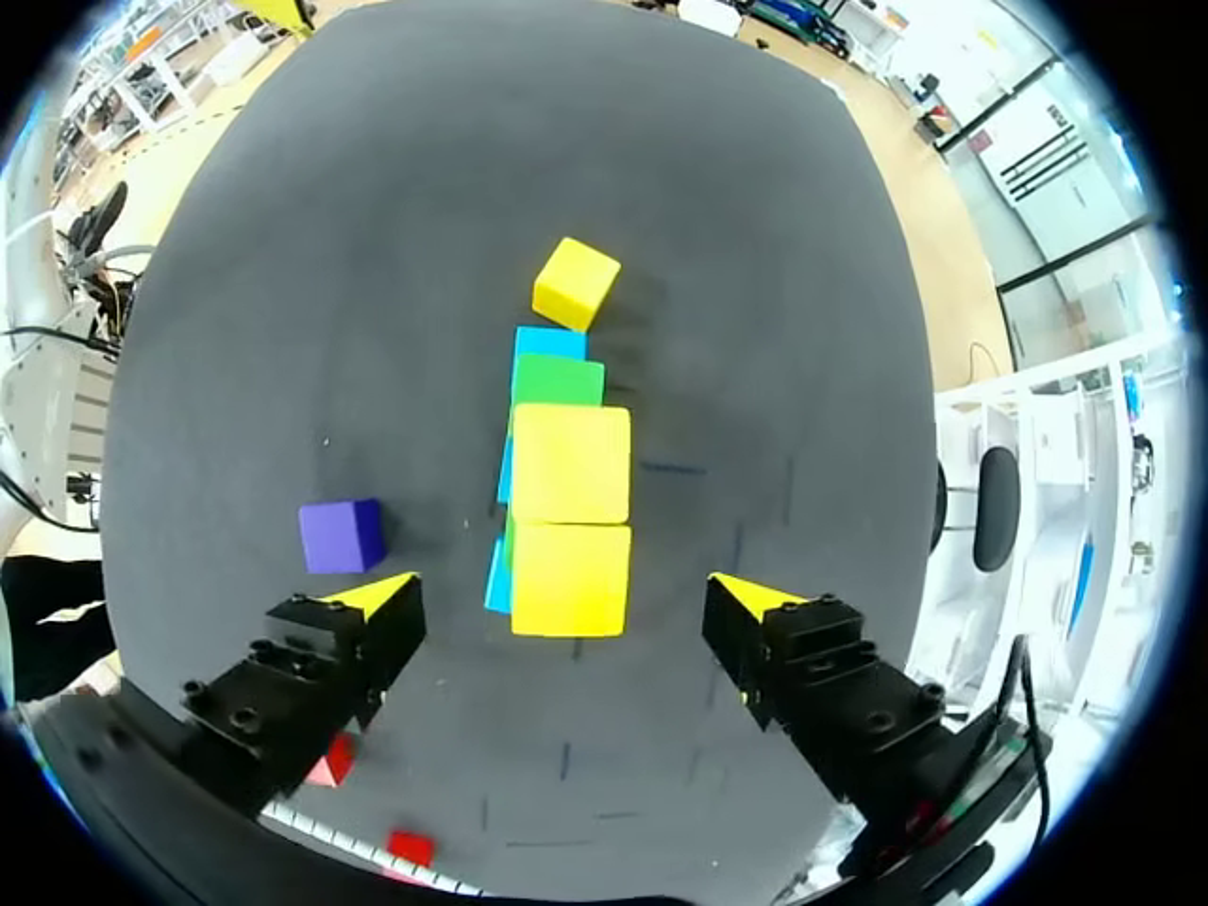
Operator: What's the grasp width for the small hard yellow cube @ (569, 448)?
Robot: Approximately 0.030 m.
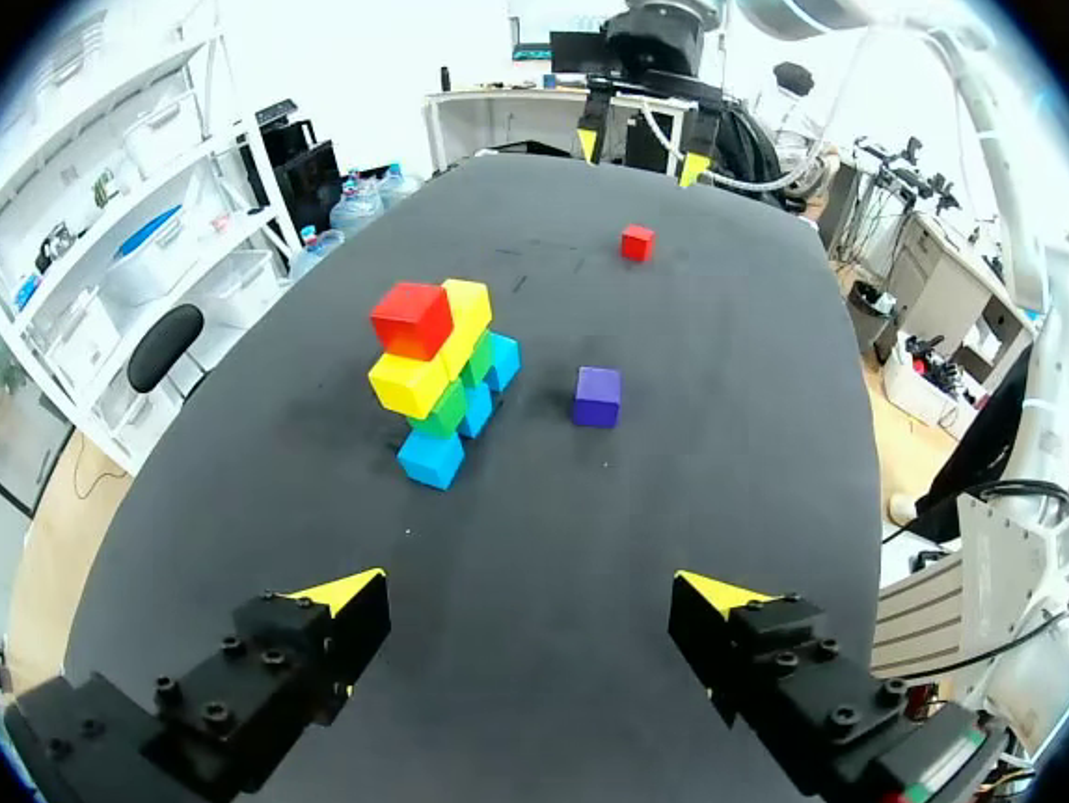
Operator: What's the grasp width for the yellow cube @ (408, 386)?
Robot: Approximately 0.041 m.
